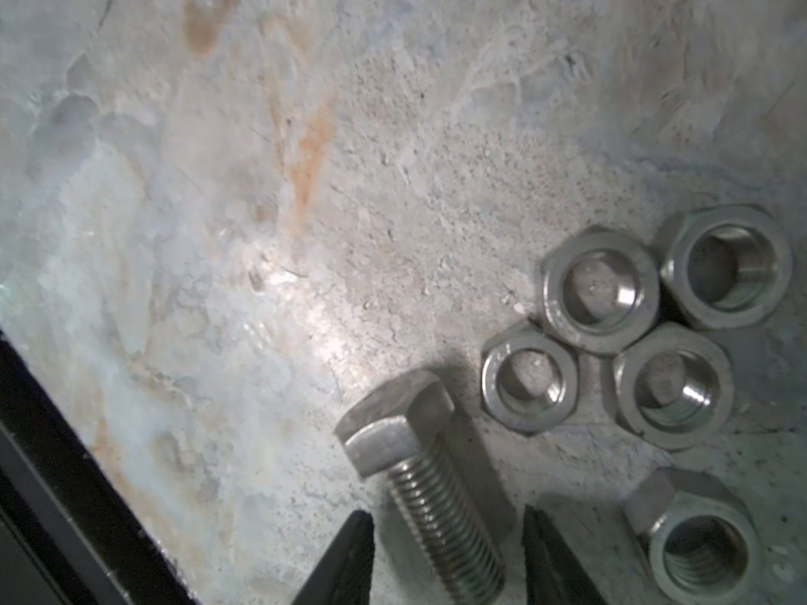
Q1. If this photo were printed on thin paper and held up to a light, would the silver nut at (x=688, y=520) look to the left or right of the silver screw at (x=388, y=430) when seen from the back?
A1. left

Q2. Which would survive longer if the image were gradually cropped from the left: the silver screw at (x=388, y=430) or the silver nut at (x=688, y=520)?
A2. the silver nut

